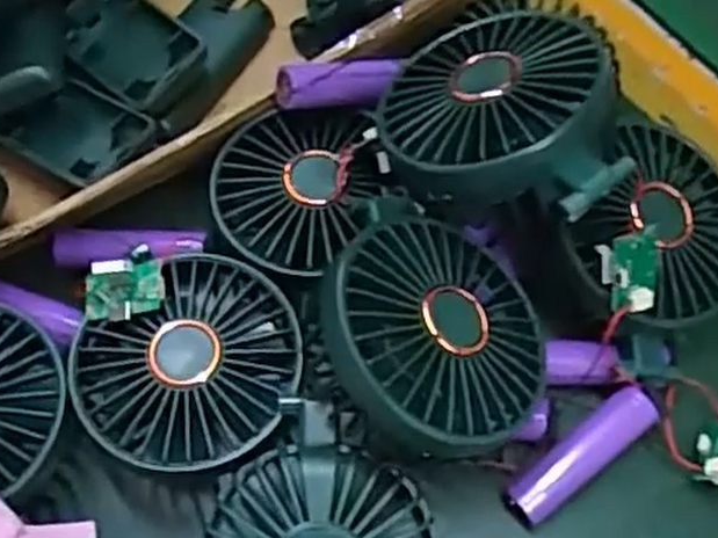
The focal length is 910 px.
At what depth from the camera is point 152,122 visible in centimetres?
41.3

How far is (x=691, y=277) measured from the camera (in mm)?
363

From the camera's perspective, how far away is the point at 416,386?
29.8cm

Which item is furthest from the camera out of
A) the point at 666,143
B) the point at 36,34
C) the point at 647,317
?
the point at 36,34

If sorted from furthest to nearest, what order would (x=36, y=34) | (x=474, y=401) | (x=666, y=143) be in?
(x=36, y=34) > (x=666, y=143) > (x=474, y=401)

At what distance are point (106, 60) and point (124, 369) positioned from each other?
0.571 feet

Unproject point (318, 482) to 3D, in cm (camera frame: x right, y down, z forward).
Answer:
(-1.4, 7.3, 31.2)

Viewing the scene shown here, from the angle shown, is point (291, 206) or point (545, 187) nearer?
point (545, 187)

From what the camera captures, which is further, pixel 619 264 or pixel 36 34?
pixel 36 34

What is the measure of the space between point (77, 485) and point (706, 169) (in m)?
0.29

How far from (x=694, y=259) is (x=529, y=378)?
9.1 centimetres

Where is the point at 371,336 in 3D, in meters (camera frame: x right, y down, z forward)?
(0.004, 0.022, 0.301)

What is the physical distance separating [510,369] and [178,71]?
21.1cm

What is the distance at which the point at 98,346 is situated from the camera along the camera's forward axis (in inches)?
13.69

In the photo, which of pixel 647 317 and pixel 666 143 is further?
pixel 666 143

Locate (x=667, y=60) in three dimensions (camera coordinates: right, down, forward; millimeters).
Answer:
(156, -105, 453)

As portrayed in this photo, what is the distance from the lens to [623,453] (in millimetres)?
364

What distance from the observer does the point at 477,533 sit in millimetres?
353

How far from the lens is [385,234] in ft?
1.07

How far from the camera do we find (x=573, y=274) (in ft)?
1.13

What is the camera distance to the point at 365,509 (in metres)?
0.31

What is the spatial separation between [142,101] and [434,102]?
0.15 m

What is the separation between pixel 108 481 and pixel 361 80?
0.645 feet
